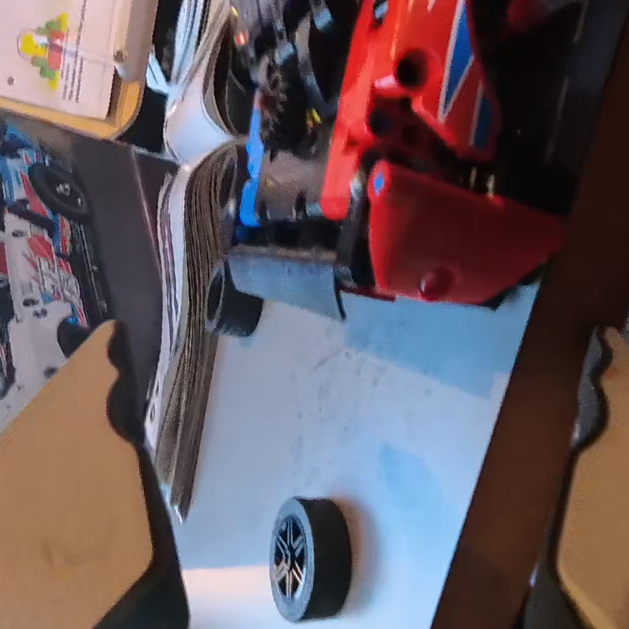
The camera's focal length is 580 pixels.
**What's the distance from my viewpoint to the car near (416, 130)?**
4.7 inches

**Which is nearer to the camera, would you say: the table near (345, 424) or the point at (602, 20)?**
the point at (602, 20)

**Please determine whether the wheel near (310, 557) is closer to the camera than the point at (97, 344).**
no

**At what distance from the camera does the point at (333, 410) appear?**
8.7 inches

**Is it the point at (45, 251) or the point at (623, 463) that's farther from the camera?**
the point at (45, 251)

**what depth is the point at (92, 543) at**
2.9 inches

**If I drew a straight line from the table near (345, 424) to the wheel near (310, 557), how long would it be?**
1.9 inches

